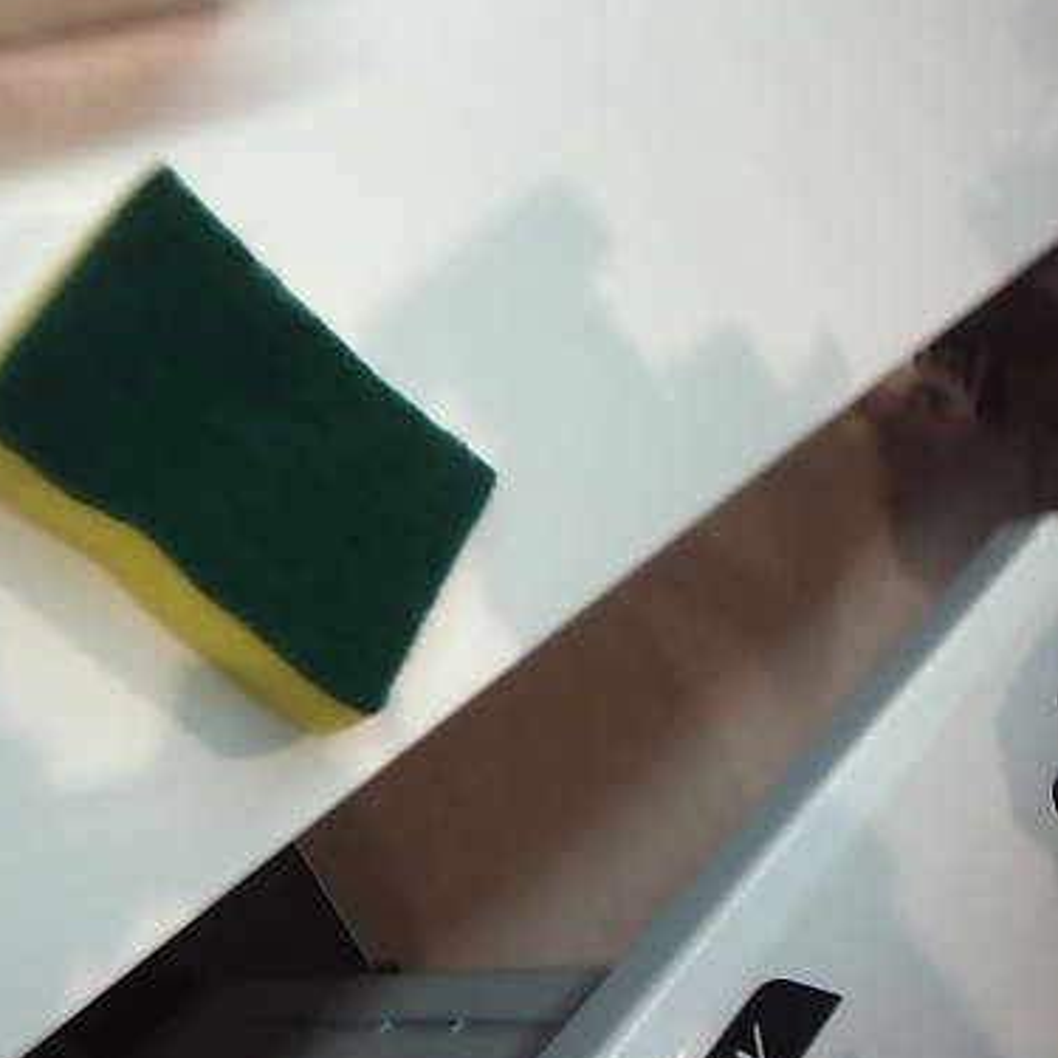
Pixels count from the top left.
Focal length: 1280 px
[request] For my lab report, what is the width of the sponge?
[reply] Approx. 70mm.
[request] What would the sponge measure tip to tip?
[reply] Approx. 102mm.
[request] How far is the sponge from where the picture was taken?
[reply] Approx. 256mm.
